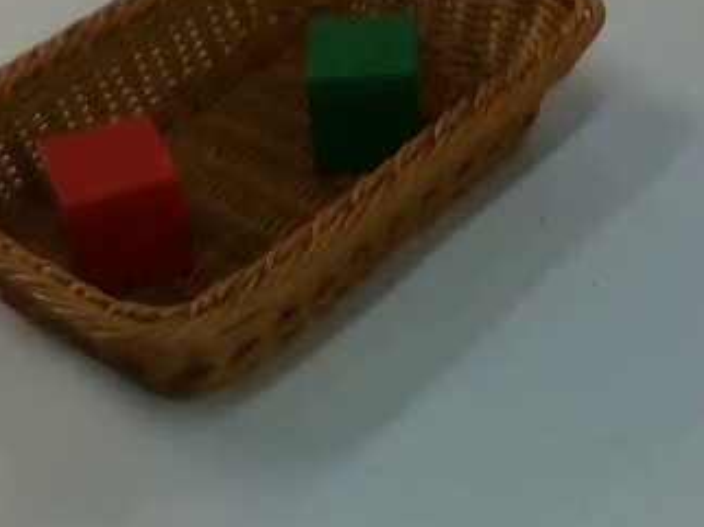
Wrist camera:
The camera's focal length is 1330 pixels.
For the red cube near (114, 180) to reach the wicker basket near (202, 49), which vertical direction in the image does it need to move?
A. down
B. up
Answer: B
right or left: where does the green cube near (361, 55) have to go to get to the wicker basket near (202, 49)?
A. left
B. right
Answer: A
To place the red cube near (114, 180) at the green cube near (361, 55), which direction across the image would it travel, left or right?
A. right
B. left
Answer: A
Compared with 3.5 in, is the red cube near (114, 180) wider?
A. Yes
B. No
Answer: B
